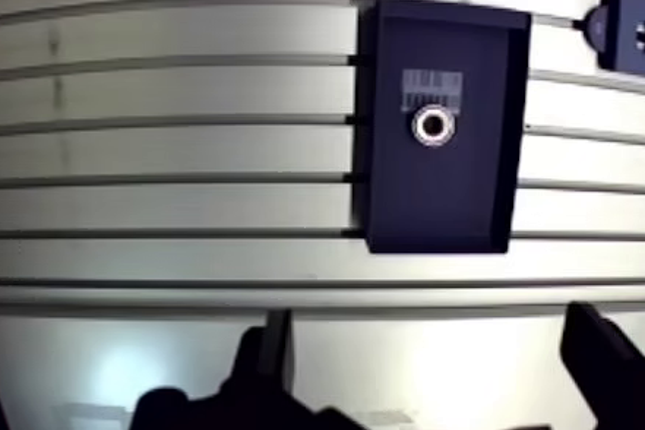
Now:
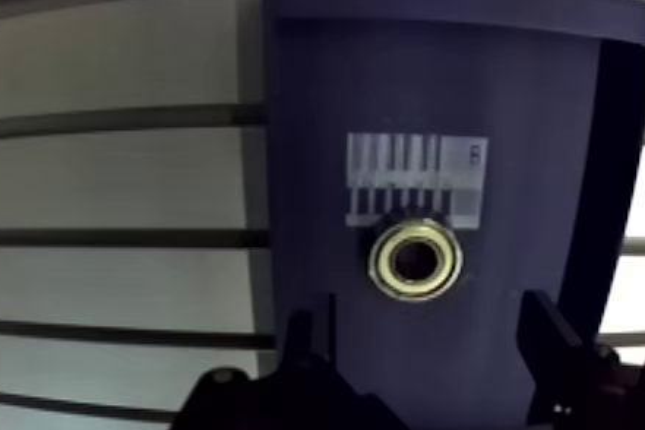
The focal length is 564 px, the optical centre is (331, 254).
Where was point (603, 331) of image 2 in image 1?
[520, 175]
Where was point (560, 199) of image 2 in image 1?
[496, 102]
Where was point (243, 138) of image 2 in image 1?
[356, 71]
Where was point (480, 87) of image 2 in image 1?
[458, 50]
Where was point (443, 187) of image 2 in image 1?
[444, 94]
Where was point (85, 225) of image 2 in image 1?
[270, 111]
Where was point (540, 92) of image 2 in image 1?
[484, 53]
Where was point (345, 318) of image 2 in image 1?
[399, 158]
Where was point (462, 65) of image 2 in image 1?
[451, 41]
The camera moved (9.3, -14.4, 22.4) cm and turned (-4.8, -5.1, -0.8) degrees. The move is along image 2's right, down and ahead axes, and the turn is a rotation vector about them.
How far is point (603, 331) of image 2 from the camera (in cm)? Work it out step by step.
Match in image 1: (520, 175)
Lens distortion: too large to triangulate
Depth ≈ 23.9 cm
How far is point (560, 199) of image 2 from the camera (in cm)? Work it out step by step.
Match in image 1: (496, 102)
Lens distortion: too large to triangulate
Depth ≈ 20.2 cm
